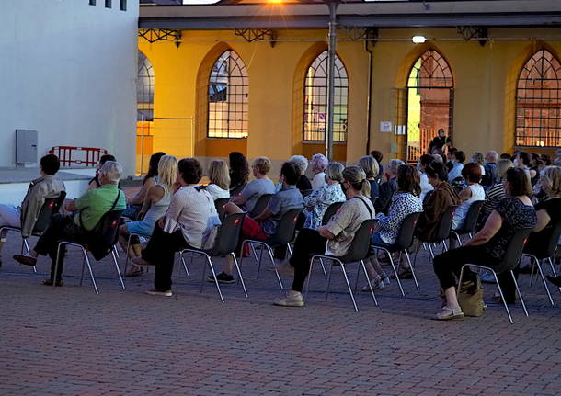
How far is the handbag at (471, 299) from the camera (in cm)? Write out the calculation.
Edge pixels: (469, 279), (473, 316)
Physical size ≈ 33.0 cm
Size in the image = √((473 - 469)² + (316 - 279)²) = 37 px
Focal length ≈ 1110 px
Depth = focal length × physical size / size in the image = 1110 × 33.0 / 37 = 990.0 cm
